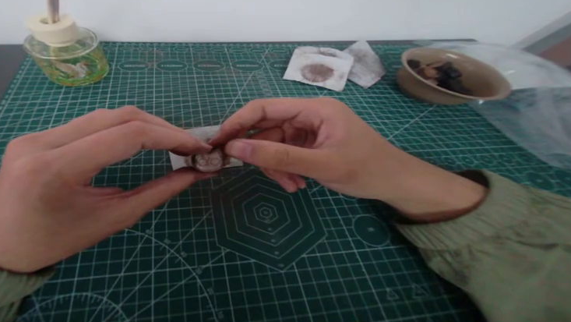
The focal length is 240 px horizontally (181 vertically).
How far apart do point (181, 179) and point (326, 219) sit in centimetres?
13.4

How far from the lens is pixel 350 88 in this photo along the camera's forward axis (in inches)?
13.15

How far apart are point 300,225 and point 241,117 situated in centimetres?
12.7

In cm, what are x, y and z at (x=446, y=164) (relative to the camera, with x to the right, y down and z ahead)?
(14.8, -0.1, 30.9)

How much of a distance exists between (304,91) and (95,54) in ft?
0.820

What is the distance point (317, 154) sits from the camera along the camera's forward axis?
15.5 centimetres

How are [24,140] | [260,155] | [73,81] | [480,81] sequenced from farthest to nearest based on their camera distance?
[480,81], [73,81], [260,155], [24,140]

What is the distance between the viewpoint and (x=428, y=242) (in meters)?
0.209

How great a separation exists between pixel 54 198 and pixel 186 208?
0.117 metres

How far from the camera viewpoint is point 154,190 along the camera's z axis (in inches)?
5.30

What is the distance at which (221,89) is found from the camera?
265 millimetres

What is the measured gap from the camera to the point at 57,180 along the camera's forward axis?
79 mm

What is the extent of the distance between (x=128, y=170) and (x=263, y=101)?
119 millimetres

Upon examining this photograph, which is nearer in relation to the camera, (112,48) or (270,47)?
(112,48)

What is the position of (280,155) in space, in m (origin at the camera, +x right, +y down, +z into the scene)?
(-0.003, -0.004, 0.149)

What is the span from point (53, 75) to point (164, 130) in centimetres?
20.2

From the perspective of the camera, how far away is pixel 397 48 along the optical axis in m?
0.419

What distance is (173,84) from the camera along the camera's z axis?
9.62 inches

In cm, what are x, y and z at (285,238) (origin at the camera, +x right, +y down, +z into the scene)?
(-0.3, 7.7, 21.5)

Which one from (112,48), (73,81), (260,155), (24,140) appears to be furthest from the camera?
(112,48)

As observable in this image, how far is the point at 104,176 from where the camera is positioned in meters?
0.152

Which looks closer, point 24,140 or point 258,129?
point 24,140

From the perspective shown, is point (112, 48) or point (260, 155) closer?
point (260, 155)
